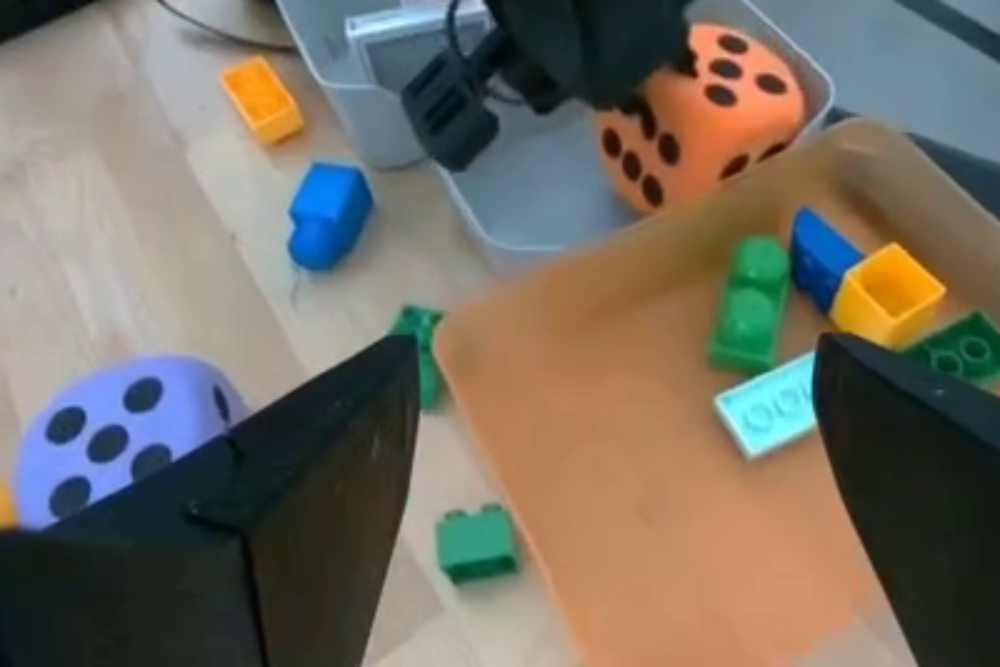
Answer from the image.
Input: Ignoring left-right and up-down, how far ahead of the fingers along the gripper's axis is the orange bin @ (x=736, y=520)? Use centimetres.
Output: 19.4
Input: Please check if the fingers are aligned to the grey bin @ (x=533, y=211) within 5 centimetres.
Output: No
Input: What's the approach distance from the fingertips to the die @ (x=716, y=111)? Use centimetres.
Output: 27.7
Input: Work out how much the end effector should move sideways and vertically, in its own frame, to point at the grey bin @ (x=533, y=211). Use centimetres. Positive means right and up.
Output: [-1.3, -10.3]
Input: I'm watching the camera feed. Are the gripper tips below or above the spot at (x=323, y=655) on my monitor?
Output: Above
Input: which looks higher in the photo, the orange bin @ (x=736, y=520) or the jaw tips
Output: The jaw tips
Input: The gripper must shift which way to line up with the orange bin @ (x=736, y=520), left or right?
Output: right
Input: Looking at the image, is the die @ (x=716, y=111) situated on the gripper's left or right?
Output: right
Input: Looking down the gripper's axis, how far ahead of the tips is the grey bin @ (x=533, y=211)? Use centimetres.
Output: 35.3
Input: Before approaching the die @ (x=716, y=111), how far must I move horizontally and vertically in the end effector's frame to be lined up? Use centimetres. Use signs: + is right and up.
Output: [7.3, -2.6]
